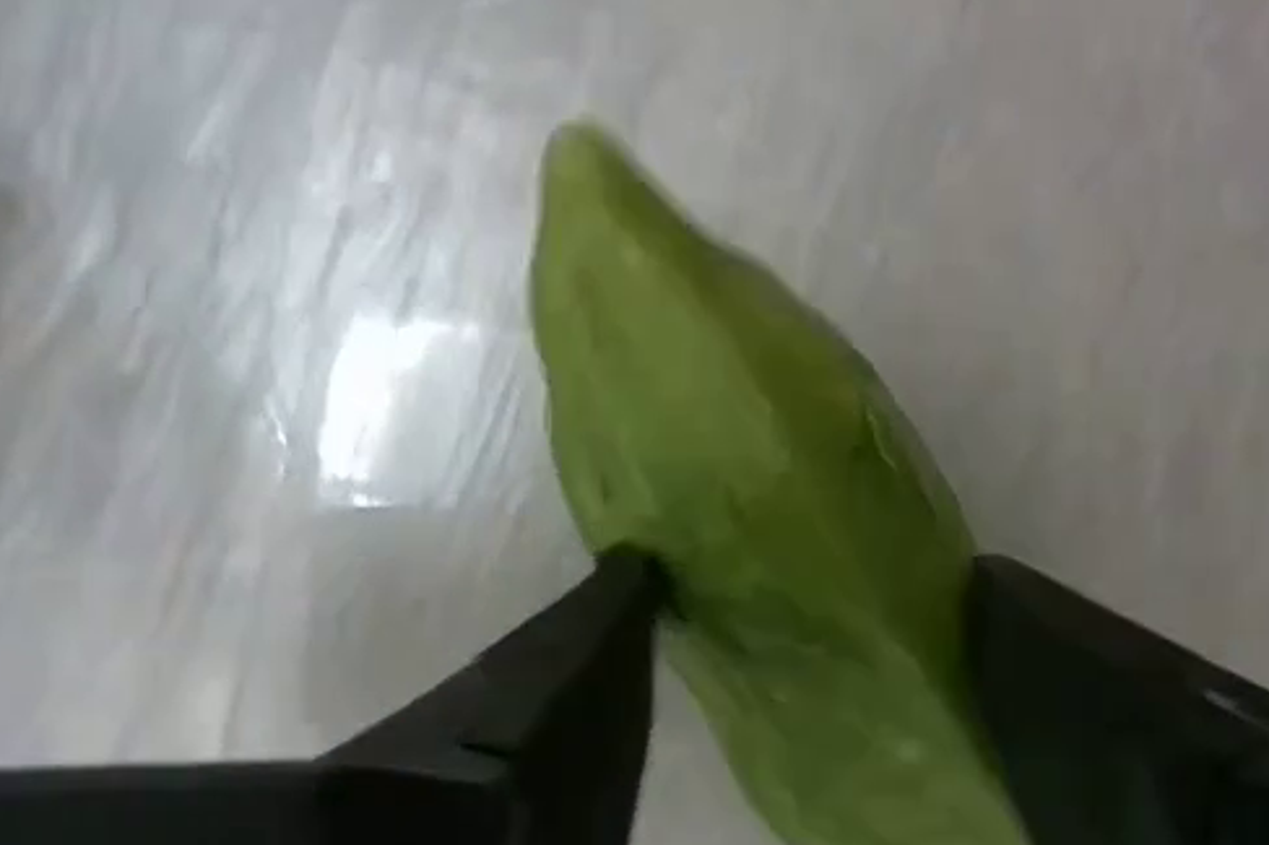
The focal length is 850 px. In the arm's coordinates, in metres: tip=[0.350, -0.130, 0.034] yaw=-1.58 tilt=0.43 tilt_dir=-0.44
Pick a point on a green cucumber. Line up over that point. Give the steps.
Green cucumber: at (768, 534)
Going straight down, the gripper lands at: (814, 597)
Error right in the image ≈ -0.008 m
Error up in the image ≈ 0.009 m
Image right, in the arm's axes = (cos(yaw), sin(yaw)) = (cos(-1.58), sin(-1.58)) = (-0.009, -1.000)
Image up, in the arm's axes = (-sin(yaw), cos(yaw)) = (1.000, -0.009)
Move = error right × image right + error up × image up = -0.008 × (-0.009, -1.000) + 0.009 × (1.000, -0.009) = (0.009, 0.008) m
Goal = tip + move = (0.350, -0.130) + (0.009, 0.008) = (0.359, -0.122) m
Distance to move = √(0.009² + 0.008²) = 0.012 m
Already lined up (within 0.02 m)? 0.012 < 0.02, so yes
